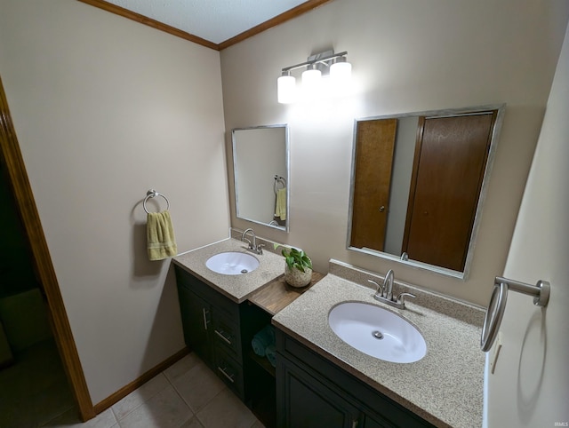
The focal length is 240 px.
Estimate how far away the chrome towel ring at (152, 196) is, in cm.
157.8
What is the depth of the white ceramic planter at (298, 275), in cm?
138.7
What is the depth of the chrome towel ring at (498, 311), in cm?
50.3
